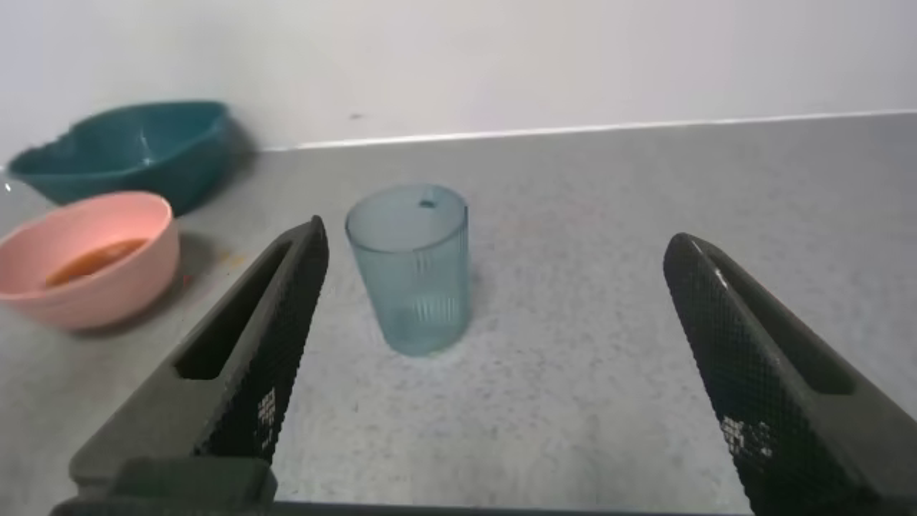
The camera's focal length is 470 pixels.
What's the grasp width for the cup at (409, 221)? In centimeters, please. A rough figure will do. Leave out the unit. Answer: 7
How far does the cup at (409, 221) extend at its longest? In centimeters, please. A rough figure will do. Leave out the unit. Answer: 13
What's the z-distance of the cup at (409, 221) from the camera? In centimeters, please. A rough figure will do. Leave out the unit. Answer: 37
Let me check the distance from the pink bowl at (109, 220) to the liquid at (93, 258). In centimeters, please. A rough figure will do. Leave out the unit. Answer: 4
